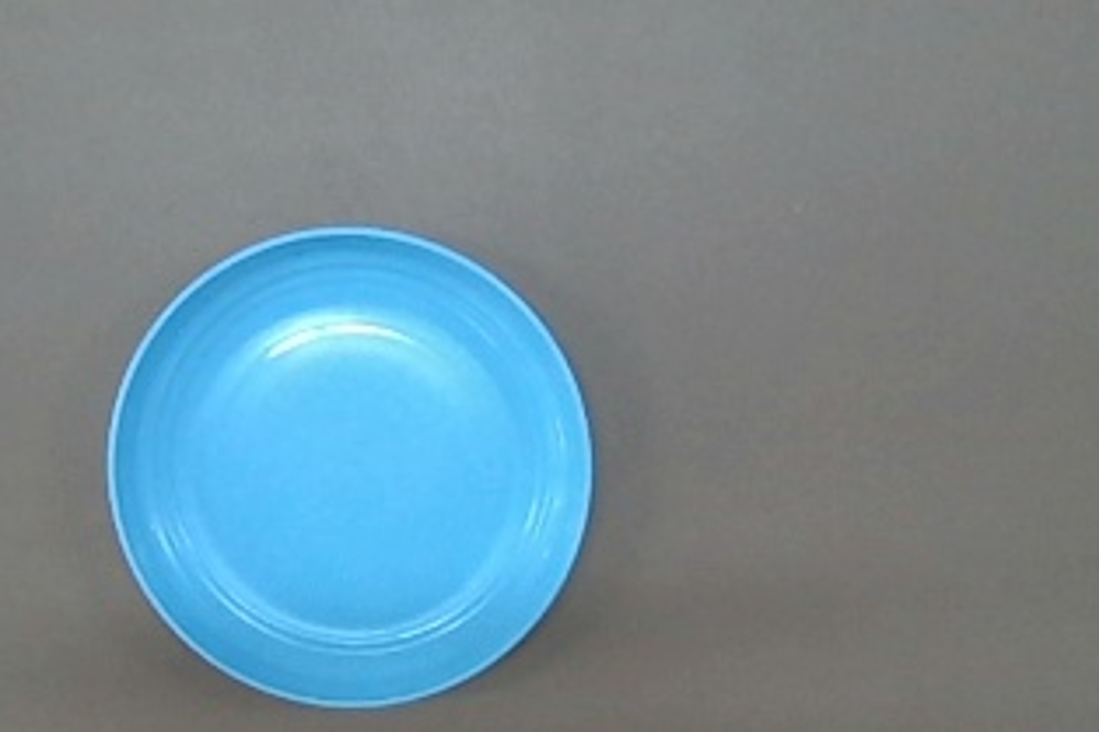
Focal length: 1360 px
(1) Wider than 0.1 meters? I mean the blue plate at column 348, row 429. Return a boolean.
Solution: true
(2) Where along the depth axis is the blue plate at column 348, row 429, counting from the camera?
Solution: approximately 570 millimeters
